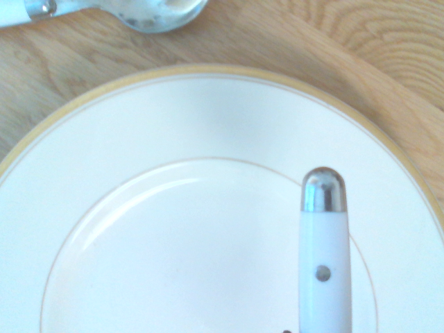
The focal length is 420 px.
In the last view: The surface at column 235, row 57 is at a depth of 23.1 cm.
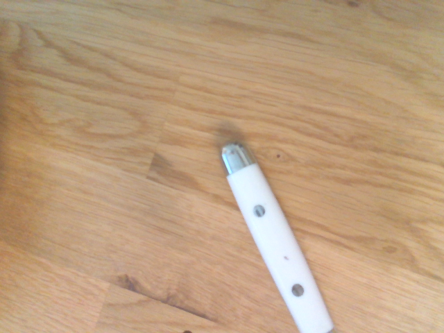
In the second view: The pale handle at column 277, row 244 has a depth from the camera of 17.9 cm.
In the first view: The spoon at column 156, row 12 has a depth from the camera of 21.6 cm.
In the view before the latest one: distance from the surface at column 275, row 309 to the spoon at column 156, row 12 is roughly 16.3 cm
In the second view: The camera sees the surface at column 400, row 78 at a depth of 19.2 cm.
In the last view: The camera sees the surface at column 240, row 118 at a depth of 19.9 cm.
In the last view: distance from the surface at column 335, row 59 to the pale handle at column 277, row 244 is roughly 8.9 cm
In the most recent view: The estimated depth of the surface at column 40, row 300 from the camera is 20.0 cm.
